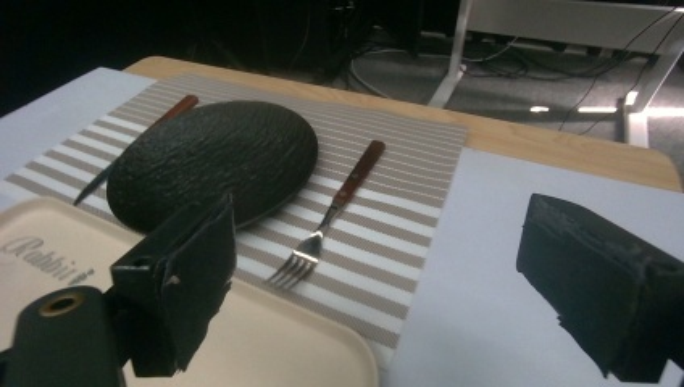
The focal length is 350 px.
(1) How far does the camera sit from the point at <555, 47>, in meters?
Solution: 1.847
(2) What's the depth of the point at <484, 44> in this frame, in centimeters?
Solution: 193.1
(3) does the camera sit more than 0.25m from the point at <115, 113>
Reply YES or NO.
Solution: YES
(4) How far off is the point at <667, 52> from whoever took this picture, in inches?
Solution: 48.7
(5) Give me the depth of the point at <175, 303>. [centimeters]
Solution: 6.5
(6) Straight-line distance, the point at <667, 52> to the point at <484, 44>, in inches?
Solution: 33.3
